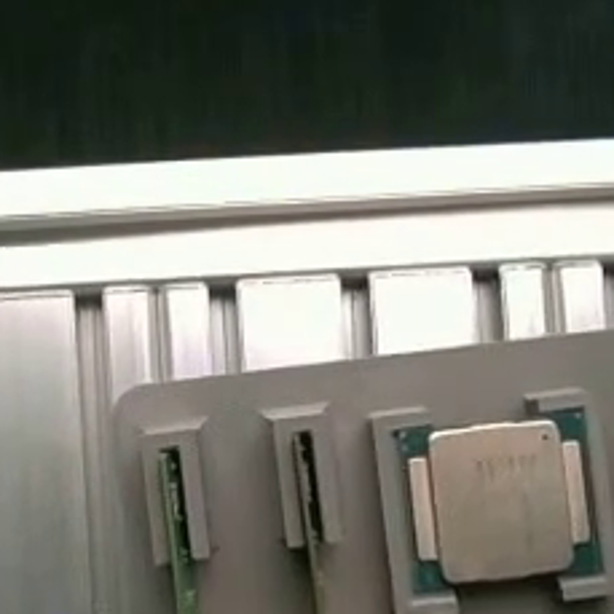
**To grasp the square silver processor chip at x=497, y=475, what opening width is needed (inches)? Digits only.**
1.4

